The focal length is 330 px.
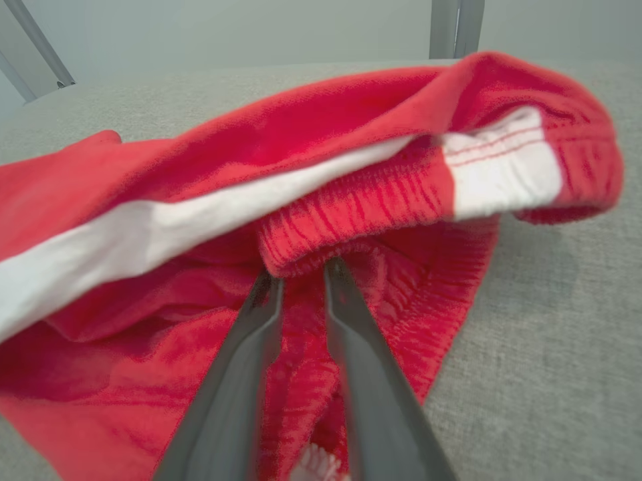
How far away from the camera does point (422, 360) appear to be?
0.098 m

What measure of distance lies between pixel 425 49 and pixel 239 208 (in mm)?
573

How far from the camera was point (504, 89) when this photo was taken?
0.090m

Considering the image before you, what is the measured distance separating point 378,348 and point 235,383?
0.096 ft

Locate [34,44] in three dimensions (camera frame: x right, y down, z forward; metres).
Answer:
(-0.778, -0.537, 0.800)

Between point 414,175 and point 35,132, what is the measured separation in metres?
0.390

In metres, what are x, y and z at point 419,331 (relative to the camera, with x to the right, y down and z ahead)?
(0.030, 0.028, 0.103)

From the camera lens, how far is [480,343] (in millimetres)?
105

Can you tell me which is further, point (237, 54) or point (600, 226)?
point (237, 54)

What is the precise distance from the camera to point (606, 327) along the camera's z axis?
4.06 inches

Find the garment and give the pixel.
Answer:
(265,153)

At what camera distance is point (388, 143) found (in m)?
0.079

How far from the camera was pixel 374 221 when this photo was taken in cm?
8.3

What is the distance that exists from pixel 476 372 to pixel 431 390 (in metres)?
0.015

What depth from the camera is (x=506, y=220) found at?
13.3 centimetres

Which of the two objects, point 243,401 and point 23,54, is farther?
point 23,54

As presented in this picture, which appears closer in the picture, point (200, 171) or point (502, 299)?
point (200, 171)

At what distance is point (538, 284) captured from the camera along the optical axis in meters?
0.115
